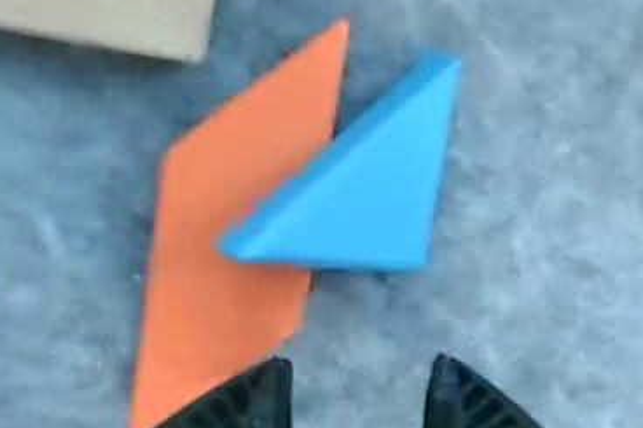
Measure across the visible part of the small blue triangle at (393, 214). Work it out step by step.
Actual span ~ 2.4 cm
Edges: (331, 144), (429, 254)
Apparent span = sqrt((429 - 331)**2 + (254 - 144)**2) = 147 px
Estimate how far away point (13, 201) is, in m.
0.128
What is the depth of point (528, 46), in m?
0.127
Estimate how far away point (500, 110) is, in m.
0.129
